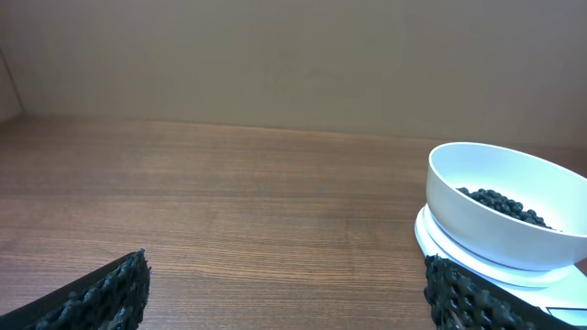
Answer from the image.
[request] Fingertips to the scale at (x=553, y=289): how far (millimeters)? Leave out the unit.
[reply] 319
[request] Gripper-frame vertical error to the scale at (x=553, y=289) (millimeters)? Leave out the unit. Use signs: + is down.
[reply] 156
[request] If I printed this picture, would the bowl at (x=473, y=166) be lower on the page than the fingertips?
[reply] no
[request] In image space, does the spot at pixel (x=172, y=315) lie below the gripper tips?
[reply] yes
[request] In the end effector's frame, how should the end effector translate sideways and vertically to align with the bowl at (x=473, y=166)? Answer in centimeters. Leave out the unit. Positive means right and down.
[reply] 22.6, 9.2
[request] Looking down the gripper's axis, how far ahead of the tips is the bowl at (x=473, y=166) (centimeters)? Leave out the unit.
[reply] 26.4
